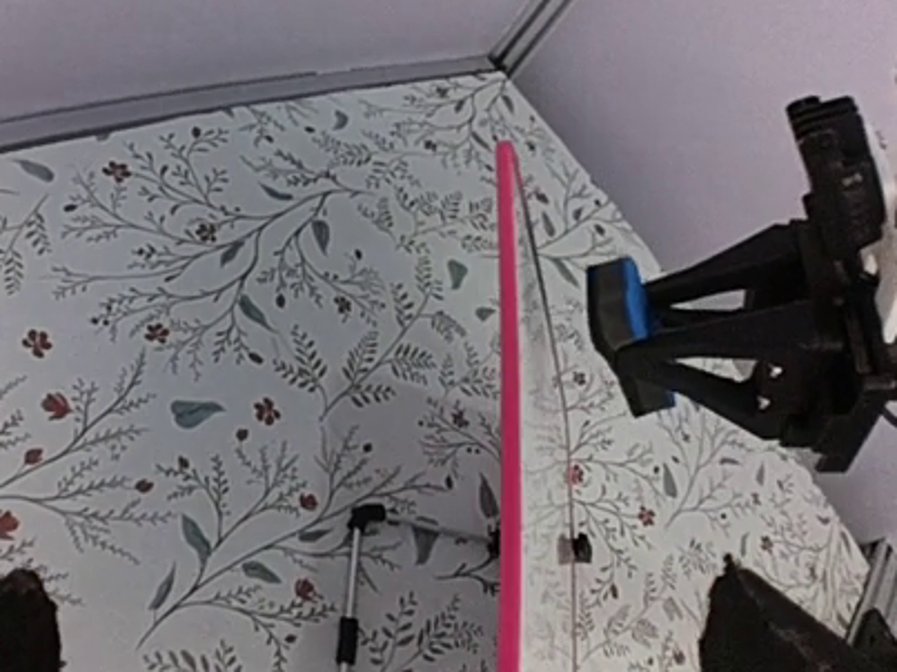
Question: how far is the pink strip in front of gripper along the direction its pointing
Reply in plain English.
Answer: Close to 0.099 m.

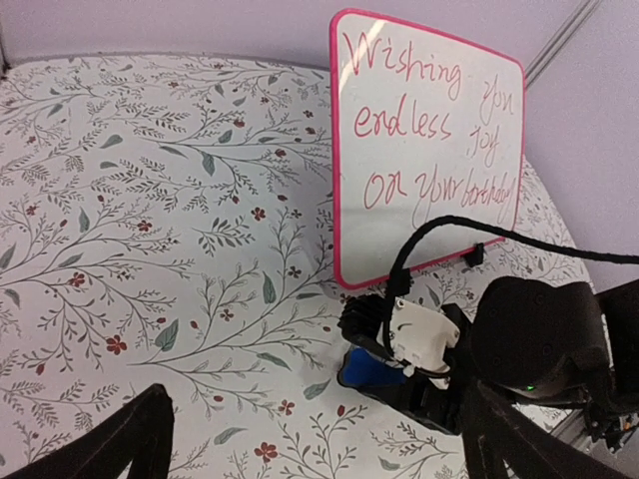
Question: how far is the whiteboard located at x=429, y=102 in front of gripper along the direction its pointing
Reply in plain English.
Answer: Close to 0.301 m.

